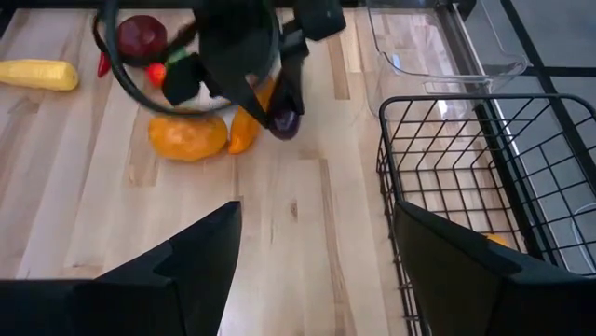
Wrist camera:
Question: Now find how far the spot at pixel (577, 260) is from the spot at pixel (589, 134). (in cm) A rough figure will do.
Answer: 156 centimeters

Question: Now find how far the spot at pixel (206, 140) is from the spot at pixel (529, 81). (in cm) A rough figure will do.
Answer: 183 centimeters

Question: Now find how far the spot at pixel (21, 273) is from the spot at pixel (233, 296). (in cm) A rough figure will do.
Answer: 23 centimeters

